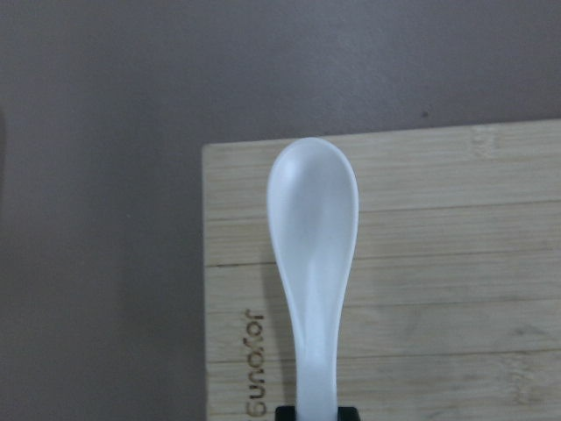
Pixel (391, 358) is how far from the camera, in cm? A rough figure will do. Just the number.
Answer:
19
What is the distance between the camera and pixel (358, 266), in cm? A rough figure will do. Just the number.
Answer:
19
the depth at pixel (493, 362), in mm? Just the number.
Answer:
184
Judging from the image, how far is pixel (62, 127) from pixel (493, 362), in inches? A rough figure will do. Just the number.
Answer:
10
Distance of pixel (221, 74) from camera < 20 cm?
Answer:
no
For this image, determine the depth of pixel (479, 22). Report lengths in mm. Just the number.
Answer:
233
